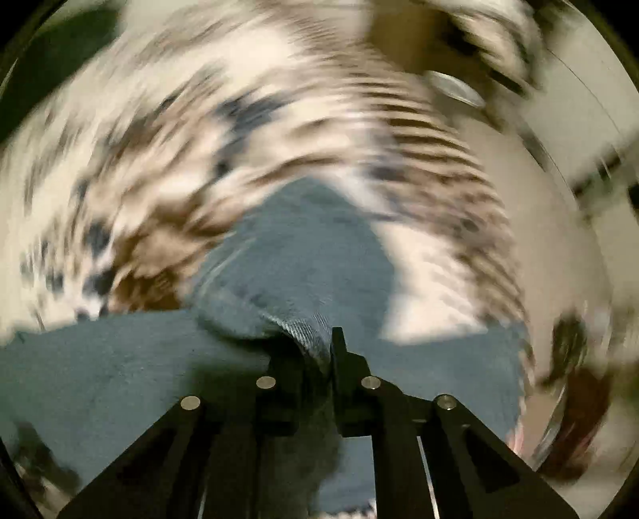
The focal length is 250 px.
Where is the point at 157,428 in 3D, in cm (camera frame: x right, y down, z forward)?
(-4.8, 4.7, 5.0)

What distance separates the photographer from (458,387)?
160mm

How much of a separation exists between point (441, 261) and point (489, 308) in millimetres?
73

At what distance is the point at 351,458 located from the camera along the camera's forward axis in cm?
12.9

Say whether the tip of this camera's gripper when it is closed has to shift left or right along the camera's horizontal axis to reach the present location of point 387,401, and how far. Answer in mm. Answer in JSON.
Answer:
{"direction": "right", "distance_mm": 21}

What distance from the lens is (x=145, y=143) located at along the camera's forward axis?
0.18 meters

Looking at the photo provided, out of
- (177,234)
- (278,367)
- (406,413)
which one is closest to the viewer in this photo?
(406,413)

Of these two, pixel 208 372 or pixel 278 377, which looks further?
pixel 208 372

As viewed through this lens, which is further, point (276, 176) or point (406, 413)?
point (276, 176)

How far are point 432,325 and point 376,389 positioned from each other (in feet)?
0.40

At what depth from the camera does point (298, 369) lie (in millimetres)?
87

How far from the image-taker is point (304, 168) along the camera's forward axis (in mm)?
194

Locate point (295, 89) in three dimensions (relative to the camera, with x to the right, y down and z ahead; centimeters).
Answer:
(-2.6, -21.2, 22.7)

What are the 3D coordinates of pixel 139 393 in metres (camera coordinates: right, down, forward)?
(-0.121, 0.083, 0.118)

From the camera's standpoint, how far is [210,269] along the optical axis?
0.15 metres

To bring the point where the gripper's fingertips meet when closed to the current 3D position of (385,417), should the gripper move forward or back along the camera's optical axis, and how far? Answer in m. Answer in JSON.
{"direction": "back", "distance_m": 0.068}

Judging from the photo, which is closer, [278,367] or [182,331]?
[278,367]

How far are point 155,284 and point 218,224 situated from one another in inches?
2.61

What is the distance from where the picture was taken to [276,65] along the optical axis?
24.1cm

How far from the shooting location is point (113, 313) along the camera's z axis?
0.14 meters

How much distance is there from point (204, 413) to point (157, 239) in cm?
15.1

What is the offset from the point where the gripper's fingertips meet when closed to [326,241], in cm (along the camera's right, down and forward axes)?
(0.5, -5.7, 4.1)

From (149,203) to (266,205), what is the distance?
0.11m

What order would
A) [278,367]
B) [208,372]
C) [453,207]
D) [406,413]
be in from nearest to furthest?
1. [406,413]
2. [278,367]
3. [208,372]
4. [453,207]

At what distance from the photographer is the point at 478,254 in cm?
20.5

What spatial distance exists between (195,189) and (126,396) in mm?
170

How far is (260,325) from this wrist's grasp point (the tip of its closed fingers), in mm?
33
